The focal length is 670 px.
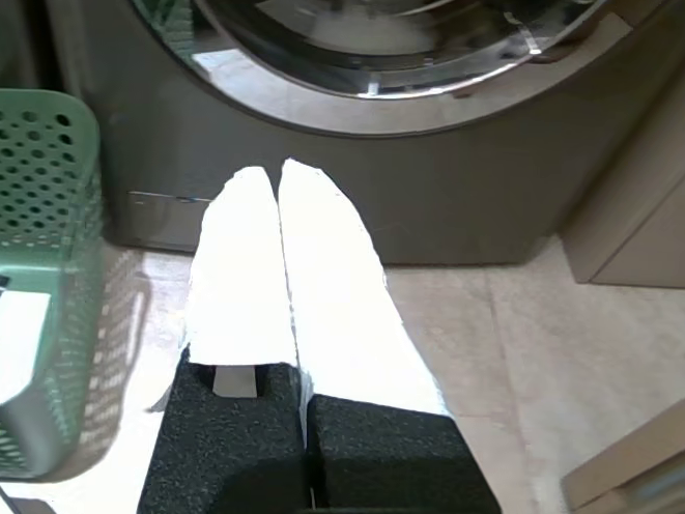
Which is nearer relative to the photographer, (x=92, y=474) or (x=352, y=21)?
(x=352, y=21)

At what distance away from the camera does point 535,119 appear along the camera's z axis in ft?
2.629

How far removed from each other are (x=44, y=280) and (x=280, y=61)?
1.641ft

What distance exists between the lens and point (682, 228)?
3.205ft

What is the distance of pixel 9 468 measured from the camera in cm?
70.5

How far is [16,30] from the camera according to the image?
0.670 m

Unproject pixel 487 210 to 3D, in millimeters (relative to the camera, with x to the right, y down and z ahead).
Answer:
(189, -64, 947)

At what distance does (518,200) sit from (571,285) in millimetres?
234

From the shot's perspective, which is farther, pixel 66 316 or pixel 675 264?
pixel 675 264

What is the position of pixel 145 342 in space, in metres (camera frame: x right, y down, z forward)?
(-0.275, 0.119, 0.907)

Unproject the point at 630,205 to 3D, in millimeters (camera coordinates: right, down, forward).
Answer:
(377, -71, 969)

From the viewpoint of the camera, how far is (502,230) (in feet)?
3.258

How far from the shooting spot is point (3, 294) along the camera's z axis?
895 millimetres

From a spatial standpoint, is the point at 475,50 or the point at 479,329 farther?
the point at 479,329

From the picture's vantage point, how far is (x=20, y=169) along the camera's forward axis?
802 mm

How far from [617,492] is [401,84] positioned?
0.501 m

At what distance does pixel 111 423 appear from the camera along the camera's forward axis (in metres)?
0.834

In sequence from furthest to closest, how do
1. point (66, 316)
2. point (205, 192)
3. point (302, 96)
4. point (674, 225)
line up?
point (674, 225) → point (205, 192) → point (302, 96) → point (66, 316)

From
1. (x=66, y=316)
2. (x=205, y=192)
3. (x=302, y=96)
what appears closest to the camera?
(x=66, y=316)

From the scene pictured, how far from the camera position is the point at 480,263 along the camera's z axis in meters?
1.068

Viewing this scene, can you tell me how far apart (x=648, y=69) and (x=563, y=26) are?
139 millimetres

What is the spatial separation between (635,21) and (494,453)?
1.764 ft

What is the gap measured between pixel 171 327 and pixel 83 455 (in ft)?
0.680
